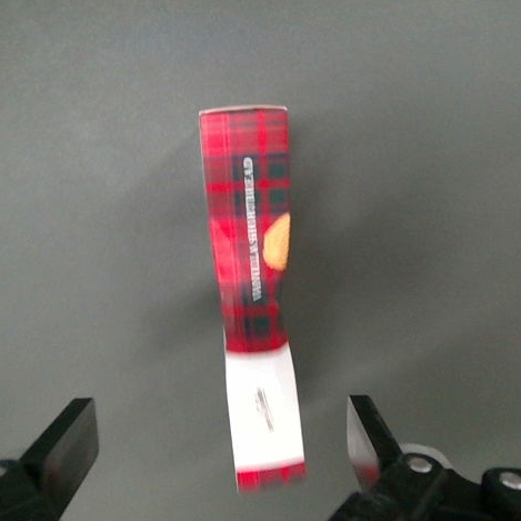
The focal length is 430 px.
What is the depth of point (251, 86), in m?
0.289
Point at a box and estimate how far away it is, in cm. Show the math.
Location: (250, 268)
Opposite edges: (243, 105), (261, 486)
Size in the image = √((261 - 243)² + (486 - 105)²) = 381 px
Real size ≈ 20.9 cm
Distance from the camera = focal length × real size / size in the image = 430 × 20.9 / 381 = 23.6 cm
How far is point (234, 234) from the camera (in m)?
0.213
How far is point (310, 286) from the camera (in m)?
0.329
